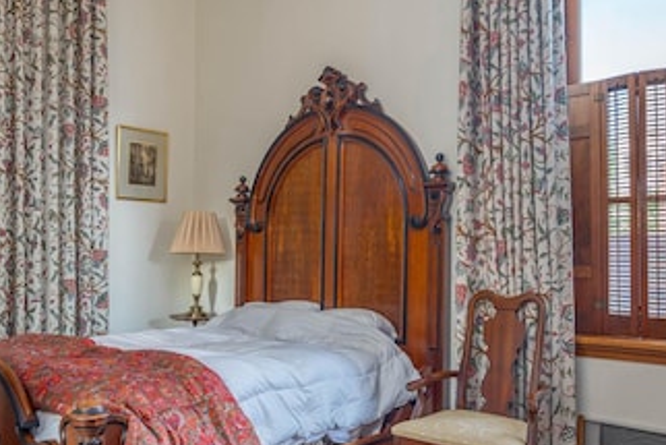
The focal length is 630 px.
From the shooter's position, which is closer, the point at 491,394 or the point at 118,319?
the point at 491,394

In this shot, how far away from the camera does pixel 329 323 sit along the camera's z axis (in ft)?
11.3

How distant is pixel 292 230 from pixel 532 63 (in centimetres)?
183

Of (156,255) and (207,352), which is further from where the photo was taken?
(156,255)

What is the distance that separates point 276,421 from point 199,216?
2.33 m

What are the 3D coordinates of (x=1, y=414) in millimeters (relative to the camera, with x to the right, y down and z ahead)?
(-1222, 707, 2258)

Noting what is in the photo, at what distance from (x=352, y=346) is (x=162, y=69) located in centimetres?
276

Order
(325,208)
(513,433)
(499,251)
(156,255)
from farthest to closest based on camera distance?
(156,255)
(325,208)
(499,251)
(513,433)

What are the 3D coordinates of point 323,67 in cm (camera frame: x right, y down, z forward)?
(-7, -101, 417)

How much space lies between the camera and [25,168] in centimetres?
382

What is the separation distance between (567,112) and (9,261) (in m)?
3.23

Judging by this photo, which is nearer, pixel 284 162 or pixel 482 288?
pixel 482 288

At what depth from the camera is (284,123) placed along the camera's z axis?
4408mm

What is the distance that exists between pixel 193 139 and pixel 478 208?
259cm

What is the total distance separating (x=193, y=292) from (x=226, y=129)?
126cm

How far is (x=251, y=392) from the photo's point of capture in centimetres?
245

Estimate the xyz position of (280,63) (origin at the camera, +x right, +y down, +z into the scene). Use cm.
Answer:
(-38, -111, 444)

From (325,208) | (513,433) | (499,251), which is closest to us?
(513,433)

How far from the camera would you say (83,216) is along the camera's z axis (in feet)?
13.5

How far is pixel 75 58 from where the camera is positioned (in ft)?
13.5

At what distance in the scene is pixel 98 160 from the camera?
4.22 meters

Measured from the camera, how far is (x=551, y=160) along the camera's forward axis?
3.03 meters

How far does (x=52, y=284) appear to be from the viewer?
3925mm
